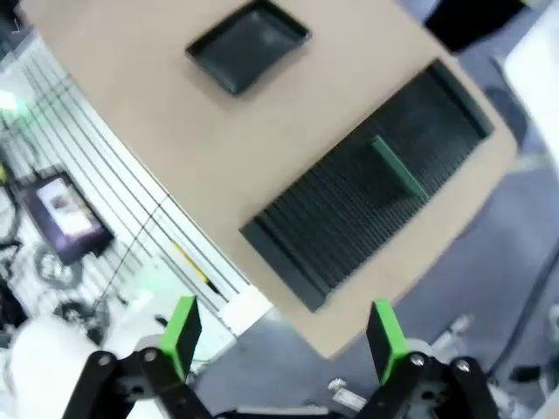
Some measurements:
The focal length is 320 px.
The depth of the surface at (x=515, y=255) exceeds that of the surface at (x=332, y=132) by 96.0 centimetres.
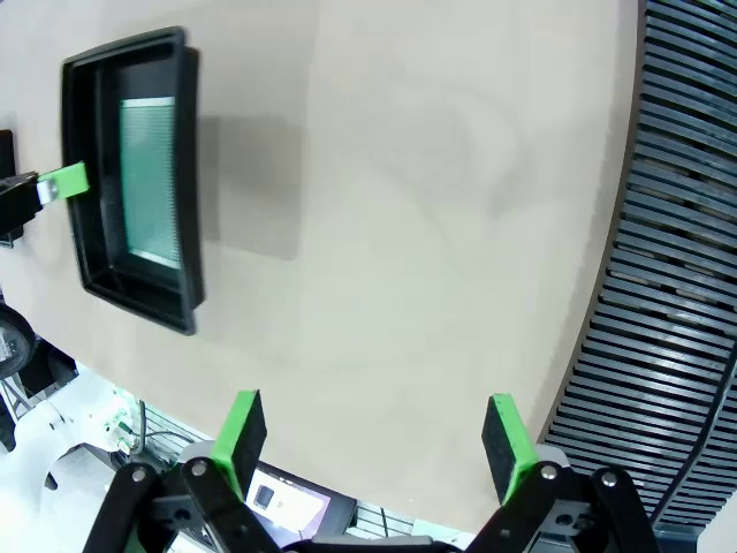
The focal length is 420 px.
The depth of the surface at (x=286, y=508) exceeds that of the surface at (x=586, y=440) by 33.6 centimetres.
